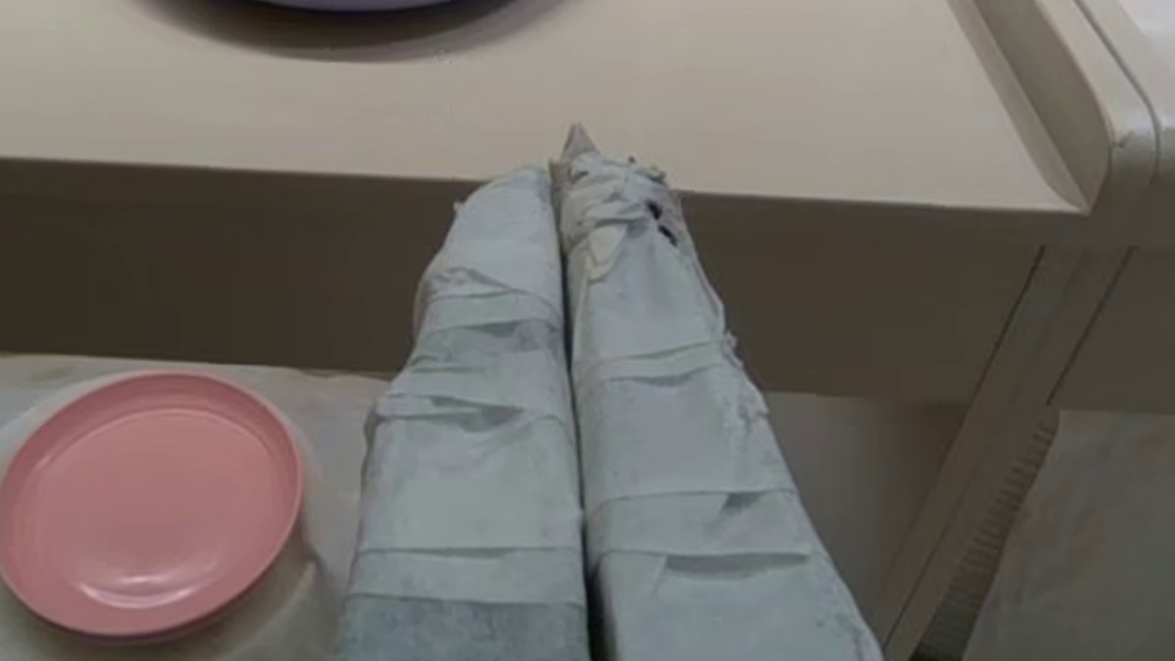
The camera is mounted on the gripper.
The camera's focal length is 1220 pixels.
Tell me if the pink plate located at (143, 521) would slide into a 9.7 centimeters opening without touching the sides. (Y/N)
N
